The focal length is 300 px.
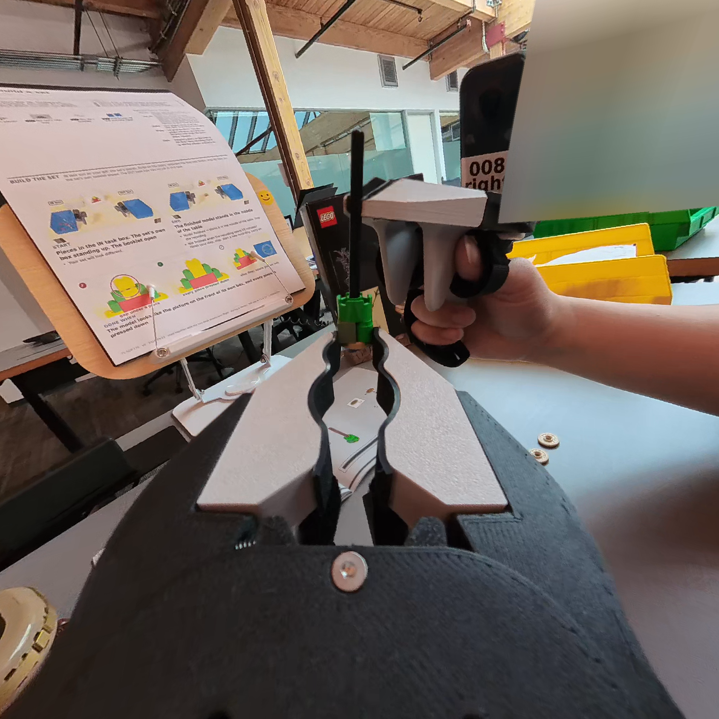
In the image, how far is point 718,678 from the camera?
5.64 inches

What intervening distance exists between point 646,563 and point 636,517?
0.107 ft

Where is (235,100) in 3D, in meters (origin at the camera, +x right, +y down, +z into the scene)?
(-1.494, -3.116, 3.669)

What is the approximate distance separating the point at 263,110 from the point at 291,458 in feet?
17.04

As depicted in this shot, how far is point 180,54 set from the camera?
10.834 feet

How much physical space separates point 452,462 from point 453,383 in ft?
1.17

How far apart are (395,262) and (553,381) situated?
300mm

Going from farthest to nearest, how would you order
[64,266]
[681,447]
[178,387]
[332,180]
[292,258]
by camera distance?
[332,180] → [178,387] → [292,258] → [64,266] → [681,447]

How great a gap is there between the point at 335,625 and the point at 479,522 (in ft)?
0.11

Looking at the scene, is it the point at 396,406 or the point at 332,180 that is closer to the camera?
the point at 396,406

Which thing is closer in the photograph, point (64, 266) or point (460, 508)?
point (460, 508)

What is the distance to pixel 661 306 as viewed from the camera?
0.747ft

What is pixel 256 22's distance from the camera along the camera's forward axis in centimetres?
250.6

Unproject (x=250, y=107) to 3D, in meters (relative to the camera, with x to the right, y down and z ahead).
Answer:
(-1.355, -3.111, 3.763)

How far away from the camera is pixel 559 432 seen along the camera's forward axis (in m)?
0.30

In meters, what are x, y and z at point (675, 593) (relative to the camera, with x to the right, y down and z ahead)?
(0.180, 0.134, 0.173)

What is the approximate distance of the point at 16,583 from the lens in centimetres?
29.1

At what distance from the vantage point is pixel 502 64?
0.18 metres

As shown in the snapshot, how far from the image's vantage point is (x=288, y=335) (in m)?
3.05

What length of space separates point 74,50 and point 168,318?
4625mm

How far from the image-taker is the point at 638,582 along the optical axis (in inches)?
7.14

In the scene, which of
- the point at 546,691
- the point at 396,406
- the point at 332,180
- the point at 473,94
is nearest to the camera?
the point at 546,691

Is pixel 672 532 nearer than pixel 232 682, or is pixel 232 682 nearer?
pixel 232 682
